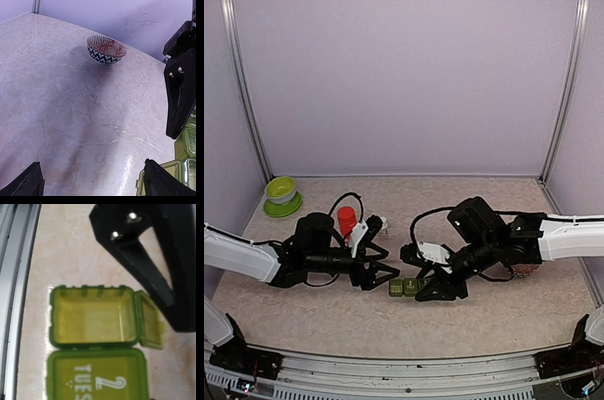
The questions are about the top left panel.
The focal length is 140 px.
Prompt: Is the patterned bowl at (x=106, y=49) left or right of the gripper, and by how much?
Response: right 1.9 in

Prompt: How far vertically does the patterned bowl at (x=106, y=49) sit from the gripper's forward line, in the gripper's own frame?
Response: up 1.3 in

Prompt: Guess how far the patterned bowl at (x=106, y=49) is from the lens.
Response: roughly 17.4 in

